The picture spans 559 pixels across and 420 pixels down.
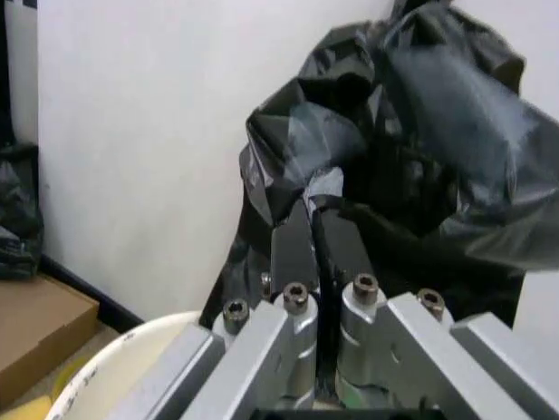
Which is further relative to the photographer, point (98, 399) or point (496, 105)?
point (98, 399)

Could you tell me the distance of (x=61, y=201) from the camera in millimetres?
696

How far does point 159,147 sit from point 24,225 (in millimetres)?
363

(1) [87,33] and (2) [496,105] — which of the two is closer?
(2) [496,105]

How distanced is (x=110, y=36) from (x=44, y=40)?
201 millimetres

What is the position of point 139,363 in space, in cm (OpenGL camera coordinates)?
(-14.0, -11.5, -29.0)

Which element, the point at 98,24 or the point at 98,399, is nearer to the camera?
the point at 98,399

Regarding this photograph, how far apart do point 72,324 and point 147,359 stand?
416 mm

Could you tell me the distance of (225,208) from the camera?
1.739 feet

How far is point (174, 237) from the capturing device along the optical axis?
1.906ft

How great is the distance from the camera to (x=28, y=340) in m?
0.525

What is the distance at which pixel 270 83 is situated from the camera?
1.545 feet

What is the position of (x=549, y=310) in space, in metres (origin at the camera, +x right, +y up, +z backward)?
(0.340, -0.095, -0.367)

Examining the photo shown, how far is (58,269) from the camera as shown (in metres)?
0.724

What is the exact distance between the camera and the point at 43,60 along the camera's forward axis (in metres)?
0.651

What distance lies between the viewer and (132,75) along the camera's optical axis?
571 millimetres

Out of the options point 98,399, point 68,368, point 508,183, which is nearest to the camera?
point 508,183

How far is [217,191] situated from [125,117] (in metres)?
0.239

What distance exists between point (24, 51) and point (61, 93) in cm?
45.7

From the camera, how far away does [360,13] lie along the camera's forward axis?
1.346 ft

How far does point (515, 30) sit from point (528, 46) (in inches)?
0.83

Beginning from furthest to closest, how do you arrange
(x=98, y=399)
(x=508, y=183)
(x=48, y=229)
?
(x=48, y=229) → (x=98, y=399) → (x=508, y=183)

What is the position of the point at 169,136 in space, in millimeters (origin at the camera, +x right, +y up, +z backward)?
(-210, 105, -556)
